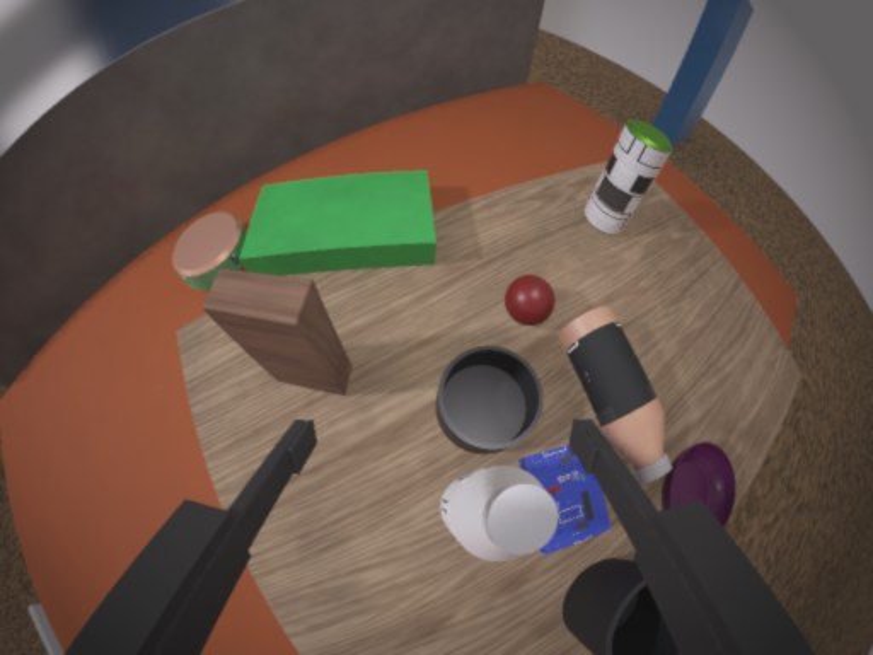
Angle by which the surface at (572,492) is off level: 0 deg
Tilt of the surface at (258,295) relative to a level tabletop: 0 deg
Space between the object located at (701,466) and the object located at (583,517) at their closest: 5 centimetres
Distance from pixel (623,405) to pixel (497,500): 15 centimetres
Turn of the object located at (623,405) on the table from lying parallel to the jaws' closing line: 70 deg
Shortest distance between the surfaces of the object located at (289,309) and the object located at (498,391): 7 centimetres
